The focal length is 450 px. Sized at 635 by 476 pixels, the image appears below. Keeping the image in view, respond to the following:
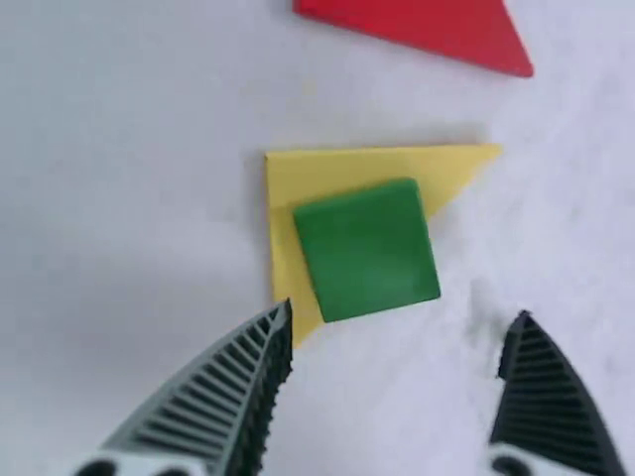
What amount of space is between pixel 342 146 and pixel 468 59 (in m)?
0.042

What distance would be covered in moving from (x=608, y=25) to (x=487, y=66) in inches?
1.37

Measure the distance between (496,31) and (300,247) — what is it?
0.274ft

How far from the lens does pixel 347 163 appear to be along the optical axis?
0.134 metres

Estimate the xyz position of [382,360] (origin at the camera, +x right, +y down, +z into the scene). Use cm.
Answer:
(2.2, 4.2, 15.4)

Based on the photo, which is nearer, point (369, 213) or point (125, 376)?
point (369, 213)

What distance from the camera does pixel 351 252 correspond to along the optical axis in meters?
0.139

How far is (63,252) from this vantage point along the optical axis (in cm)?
15.2

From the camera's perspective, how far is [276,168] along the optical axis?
0.136m

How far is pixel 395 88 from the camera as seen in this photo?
0.131 m

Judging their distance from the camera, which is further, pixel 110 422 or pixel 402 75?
pixel 110 422

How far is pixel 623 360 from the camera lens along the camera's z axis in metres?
0.150

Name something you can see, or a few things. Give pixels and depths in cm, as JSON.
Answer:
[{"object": "green square", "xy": [366, 247], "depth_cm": 13.8}, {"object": "yellow triangle", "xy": [327, 173], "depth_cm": 13.5}]

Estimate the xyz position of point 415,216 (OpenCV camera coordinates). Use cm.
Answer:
(2.9, -0.6, 13.4)

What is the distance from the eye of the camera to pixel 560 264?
0.142 meters

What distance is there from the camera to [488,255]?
5.59 inches
